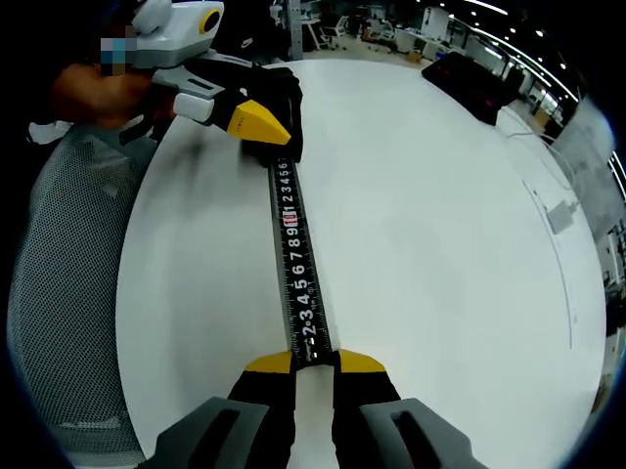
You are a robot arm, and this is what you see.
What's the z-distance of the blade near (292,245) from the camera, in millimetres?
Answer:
Somewhere near 132 mm.
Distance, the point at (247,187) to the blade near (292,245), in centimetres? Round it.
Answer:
Around 9 cm.
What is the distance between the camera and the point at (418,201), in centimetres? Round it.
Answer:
Approximately 17 cm.
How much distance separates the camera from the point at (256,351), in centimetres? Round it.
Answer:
13 cm or so.
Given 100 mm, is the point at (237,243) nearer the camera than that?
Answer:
no
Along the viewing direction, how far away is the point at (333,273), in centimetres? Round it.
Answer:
The depth is 15 cm.
